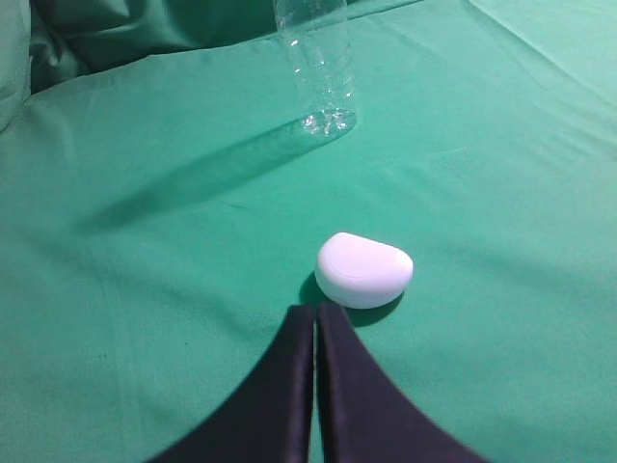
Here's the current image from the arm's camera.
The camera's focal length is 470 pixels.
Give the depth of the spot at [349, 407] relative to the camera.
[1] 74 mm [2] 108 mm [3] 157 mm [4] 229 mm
[1] 74 mm
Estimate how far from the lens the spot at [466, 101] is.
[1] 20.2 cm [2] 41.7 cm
[2] 41.7 cm
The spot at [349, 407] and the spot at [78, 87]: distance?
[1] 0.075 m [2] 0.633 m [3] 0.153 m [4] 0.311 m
[2] 0.633 m
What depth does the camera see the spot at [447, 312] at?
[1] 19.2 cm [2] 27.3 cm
[2] 27.3 cm
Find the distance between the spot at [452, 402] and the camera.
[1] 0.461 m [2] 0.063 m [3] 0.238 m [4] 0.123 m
[3] 0.238 m
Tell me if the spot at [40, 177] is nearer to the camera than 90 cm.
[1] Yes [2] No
[1] Yes
